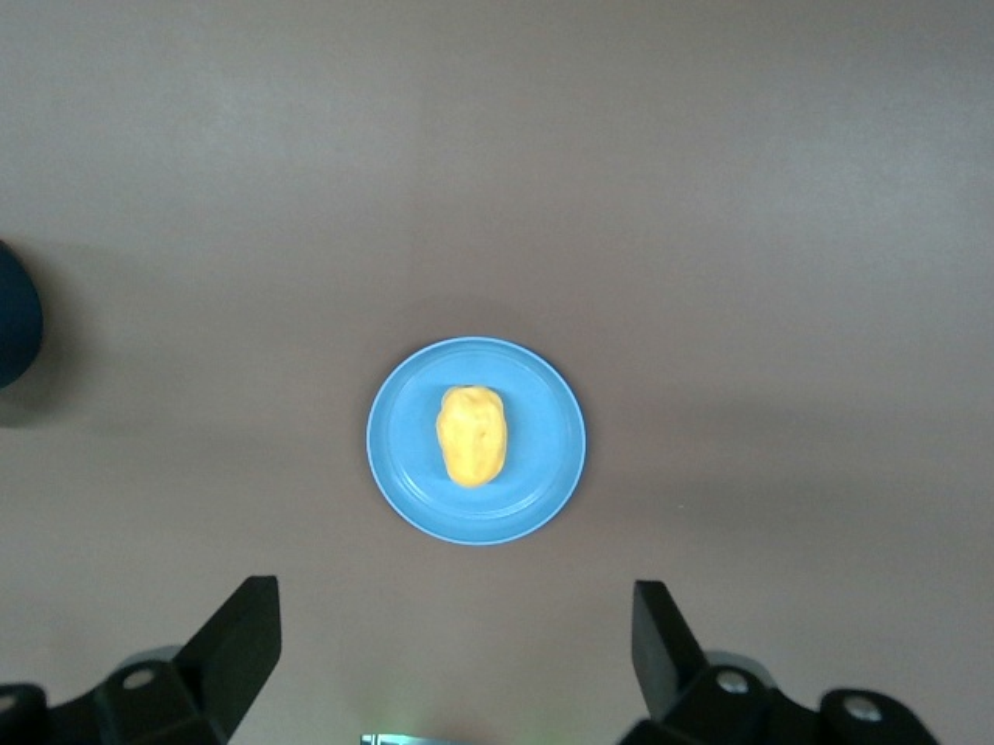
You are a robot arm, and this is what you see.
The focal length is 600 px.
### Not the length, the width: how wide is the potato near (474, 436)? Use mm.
Something like 59 millimeters.

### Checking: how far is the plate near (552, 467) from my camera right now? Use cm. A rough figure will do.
It's roughly 57 centimeters from the lens.

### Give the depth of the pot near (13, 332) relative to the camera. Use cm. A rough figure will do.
52 centimeters.

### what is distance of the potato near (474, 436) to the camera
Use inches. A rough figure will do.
Around 20 inches.

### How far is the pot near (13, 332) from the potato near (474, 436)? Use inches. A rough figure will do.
About 16 inches apart.

